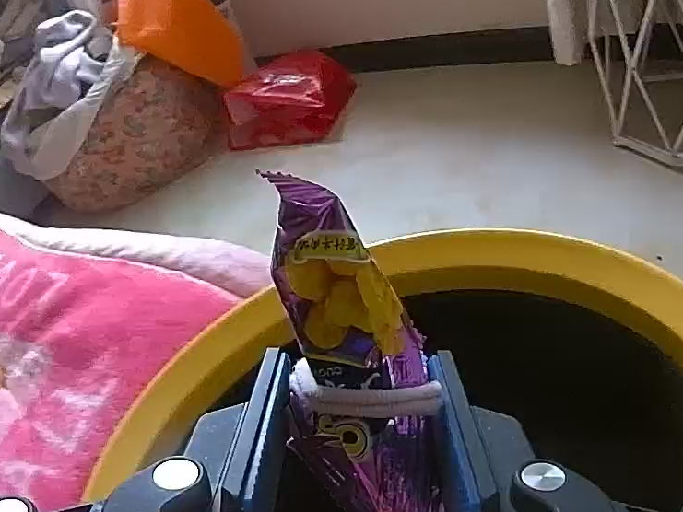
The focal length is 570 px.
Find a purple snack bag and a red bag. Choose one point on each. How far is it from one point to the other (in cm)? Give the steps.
Purple snack bag: pixel (359, 341), depth ~ 10.0 cm
Red bag: pixel (293, 99), depth ~ 143.3 cm
Offset across the image ~ 39.2 cm
Depth offset = 143.3 - 10.0 = 133.3 cm
Total distance = sqrt(offset across the image**2 + depth offset**2) = sqrt(39.2**2 + 133.3**2) = 138.9 cm
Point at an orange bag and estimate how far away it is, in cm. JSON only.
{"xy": [165, 17], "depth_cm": 136.3}
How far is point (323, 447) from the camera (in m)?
0.10
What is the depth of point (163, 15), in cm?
136.1
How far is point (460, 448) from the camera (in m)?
0.09
